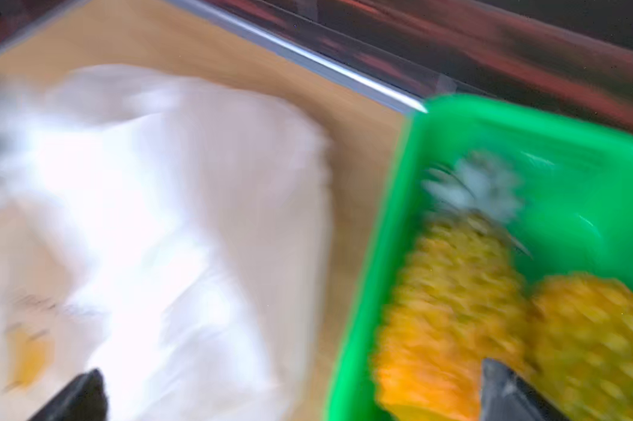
Side of the pineapple at pixel (618, 376) with respect to the end effector: left or right? -> right
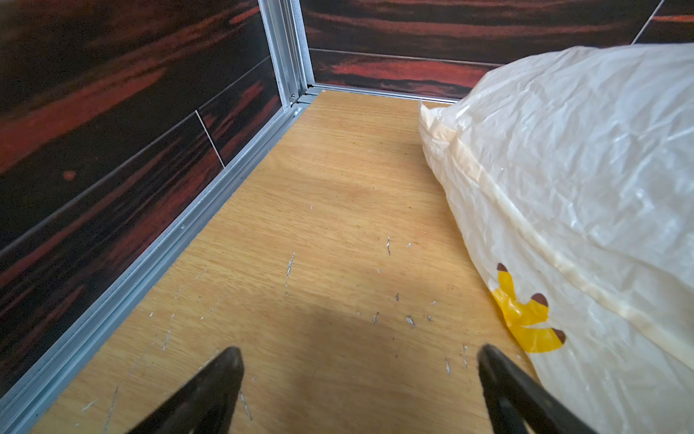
Side of the white plastic bag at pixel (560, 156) with respect to the end effector: left or right? -> right
